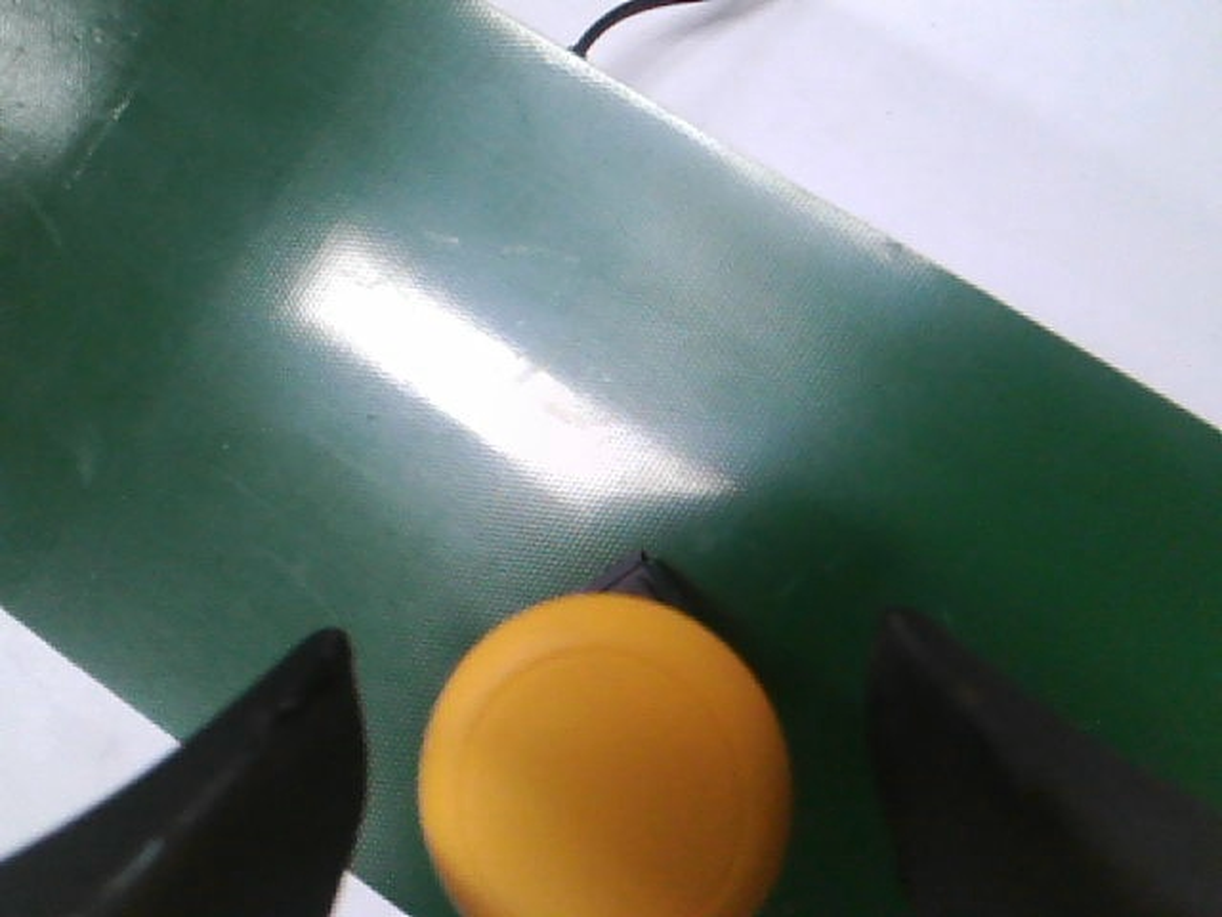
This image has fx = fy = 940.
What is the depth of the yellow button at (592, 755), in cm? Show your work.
True size: about 3.6 cm
Edge pixels: (422, 755), (785, 755)
Size in pixels = 785 - 422 = 363 px
Distance = focal length * true size / size in pixels = 940 * 3.6 / 363 = 9.3 cm
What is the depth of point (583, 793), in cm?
8.8
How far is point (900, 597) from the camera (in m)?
0.163
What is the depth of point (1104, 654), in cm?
16.0
